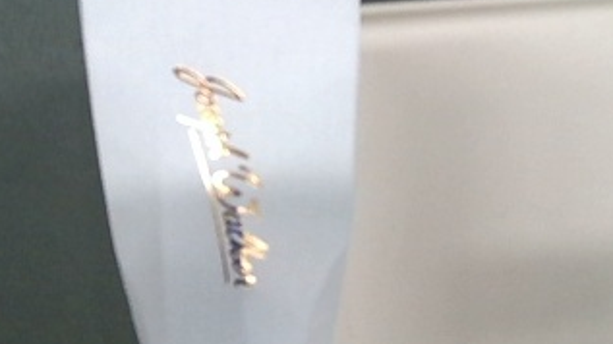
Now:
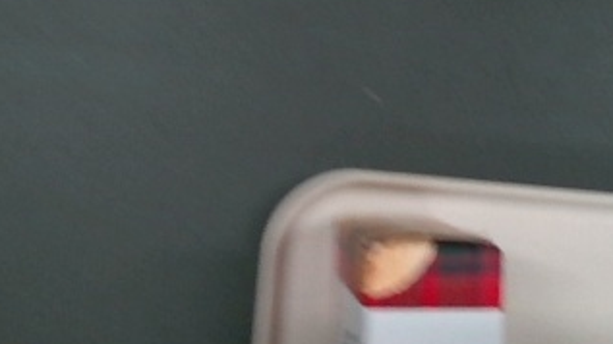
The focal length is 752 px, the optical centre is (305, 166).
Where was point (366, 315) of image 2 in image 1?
moved
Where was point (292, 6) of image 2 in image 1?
out of view
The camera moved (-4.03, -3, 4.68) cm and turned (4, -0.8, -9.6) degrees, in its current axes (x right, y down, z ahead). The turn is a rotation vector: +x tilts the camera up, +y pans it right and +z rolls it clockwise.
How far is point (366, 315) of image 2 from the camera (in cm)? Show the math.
Match in image 1: it moved, so can't triangulate
Depth by eye: about 20.9 cm
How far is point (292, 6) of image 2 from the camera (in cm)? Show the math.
Match in image 1: out of view, so can't triangulate
Depth by eye: about 28.4 cm
